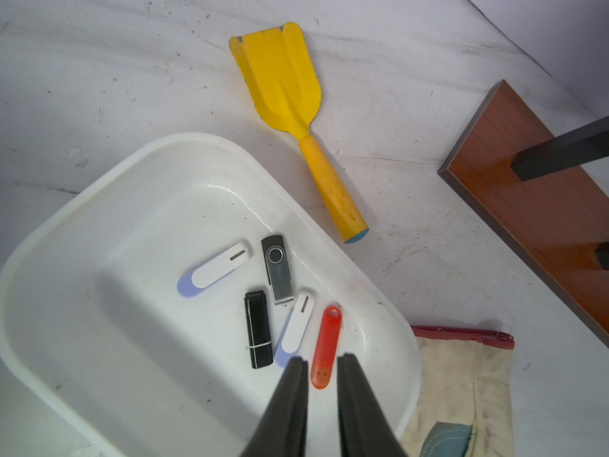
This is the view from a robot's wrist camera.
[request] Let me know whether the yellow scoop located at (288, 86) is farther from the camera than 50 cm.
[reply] No
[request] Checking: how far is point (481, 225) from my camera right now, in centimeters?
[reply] About 28.6 cm from the camera.
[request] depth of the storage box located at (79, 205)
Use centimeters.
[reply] Its depth is about 16.4 cm.
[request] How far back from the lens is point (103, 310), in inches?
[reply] Approximately 8.1 in.
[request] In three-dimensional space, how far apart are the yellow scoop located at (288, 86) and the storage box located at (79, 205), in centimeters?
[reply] About 18.6 cm apart.
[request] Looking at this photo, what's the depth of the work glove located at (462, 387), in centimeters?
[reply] It's roughly 24.7 cm from the lens.
